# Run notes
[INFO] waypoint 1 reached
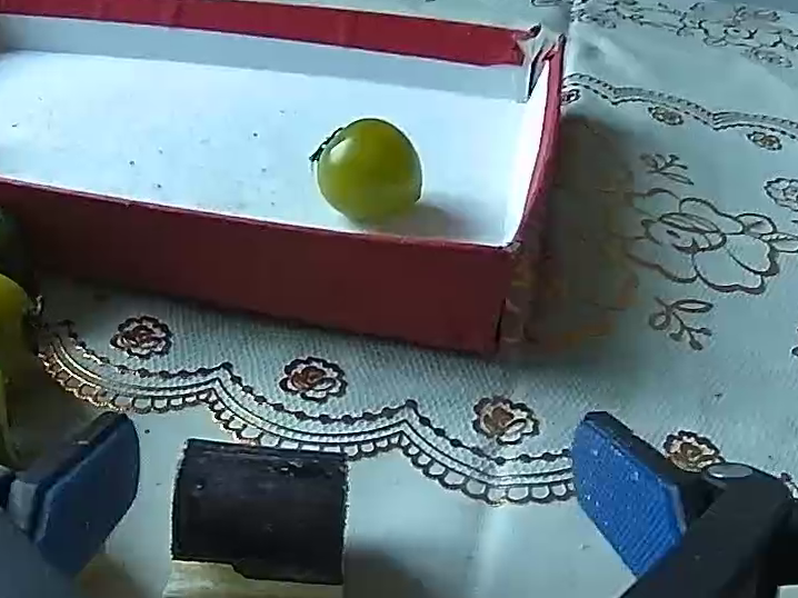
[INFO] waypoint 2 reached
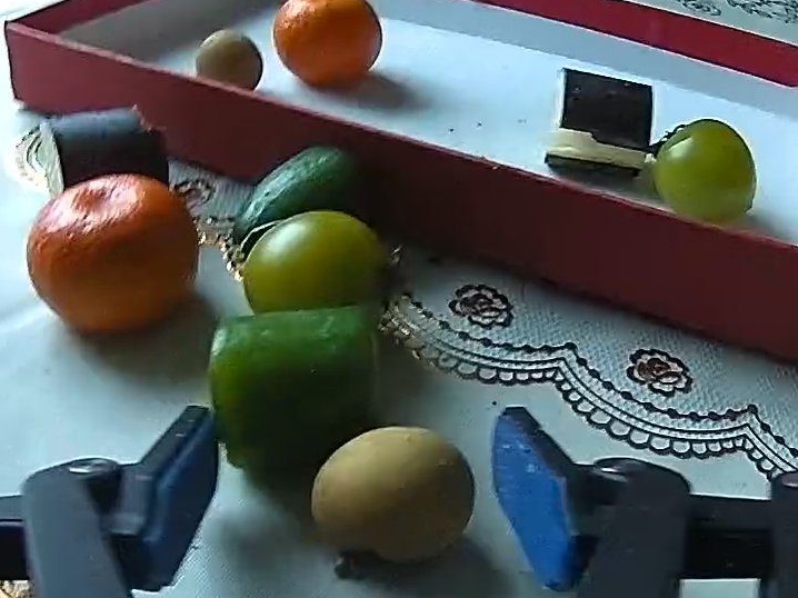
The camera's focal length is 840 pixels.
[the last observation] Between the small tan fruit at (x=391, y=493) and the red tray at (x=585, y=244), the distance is 10.3 centimeters.
